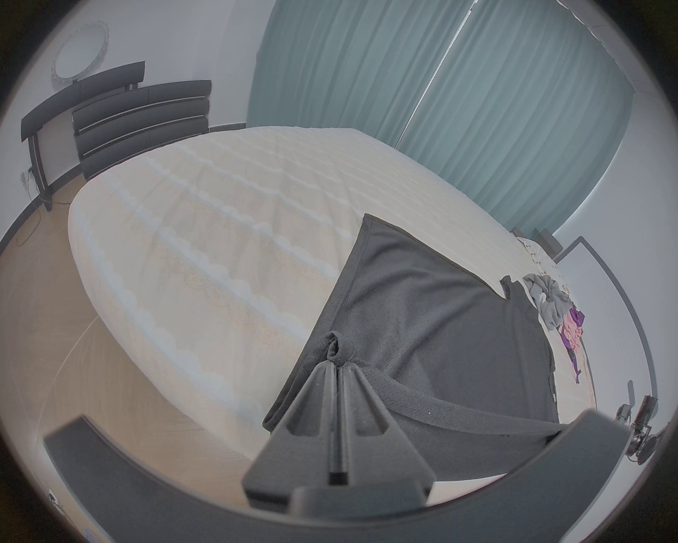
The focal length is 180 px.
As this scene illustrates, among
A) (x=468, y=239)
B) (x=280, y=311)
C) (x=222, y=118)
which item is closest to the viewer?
(x=280, y=311)

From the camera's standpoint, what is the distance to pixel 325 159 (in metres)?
0.437

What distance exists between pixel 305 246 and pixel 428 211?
15.72 inches

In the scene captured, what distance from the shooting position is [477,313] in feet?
0.809

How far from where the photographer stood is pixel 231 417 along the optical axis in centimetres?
9.9

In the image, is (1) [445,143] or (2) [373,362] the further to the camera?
(1) [445,143]

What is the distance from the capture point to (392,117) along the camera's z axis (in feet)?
3.775

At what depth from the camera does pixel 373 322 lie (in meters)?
0.174

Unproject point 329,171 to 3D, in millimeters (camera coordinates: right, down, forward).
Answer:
(-19, -231, 390)

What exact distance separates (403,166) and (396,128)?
80.8cm

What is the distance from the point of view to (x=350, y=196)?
33.8 cm

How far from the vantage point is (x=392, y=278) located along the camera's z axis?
0.220 meters

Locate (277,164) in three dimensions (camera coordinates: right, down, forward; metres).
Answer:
(-0.124, -0.221, 0.333)

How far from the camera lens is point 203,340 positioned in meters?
0.119

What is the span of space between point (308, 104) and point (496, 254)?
1.933 meters

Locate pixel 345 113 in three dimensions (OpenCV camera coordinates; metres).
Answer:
(0.060, -1.358, 1.268)

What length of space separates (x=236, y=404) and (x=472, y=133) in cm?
184.0

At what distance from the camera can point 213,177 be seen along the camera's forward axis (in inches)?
9.35

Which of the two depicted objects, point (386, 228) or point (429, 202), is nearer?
point (386, 228)

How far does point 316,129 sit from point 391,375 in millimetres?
940

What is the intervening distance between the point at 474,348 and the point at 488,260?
0.366 metres

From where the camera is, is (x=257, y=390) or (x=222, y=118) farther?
(x=222, y=118)

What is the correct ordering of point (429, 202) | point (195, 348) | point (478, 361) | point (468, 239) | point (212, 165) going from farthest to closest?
point (429, 202), point (468, 239), point (212, 165), point (478, 361), point (195, 348)
